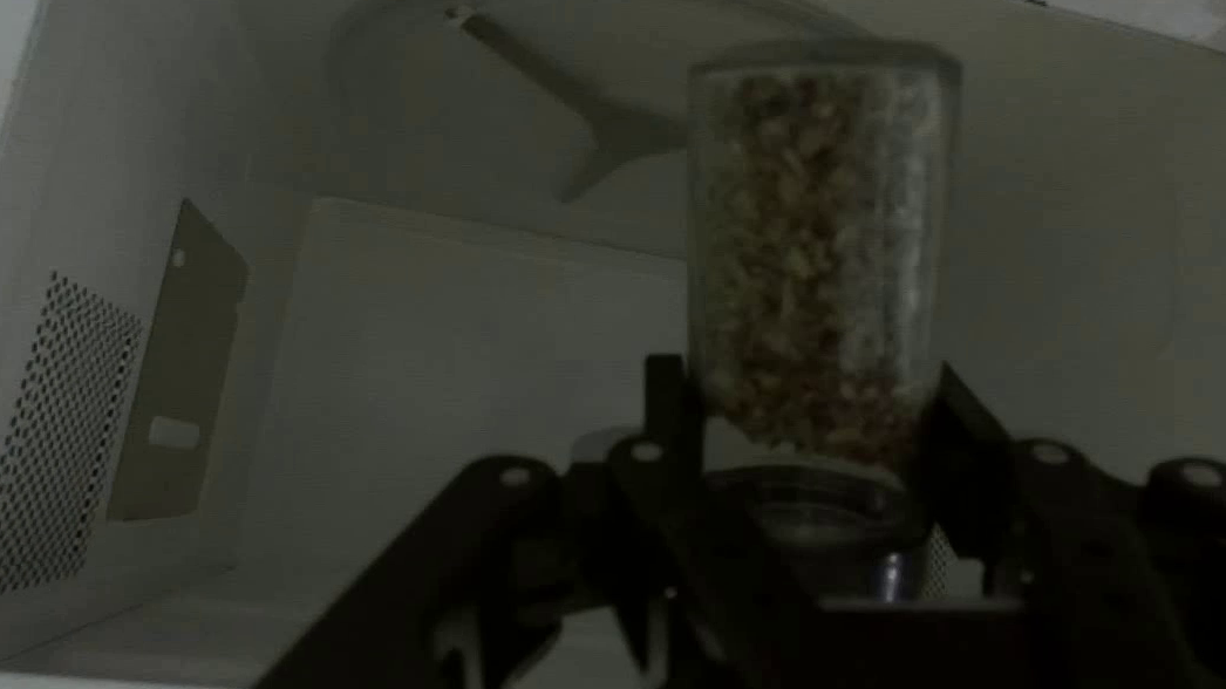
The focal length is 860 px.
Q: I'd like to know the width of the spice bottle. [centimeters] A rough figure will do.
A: 4
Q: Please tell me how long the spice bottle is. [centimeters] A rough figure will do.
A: 8
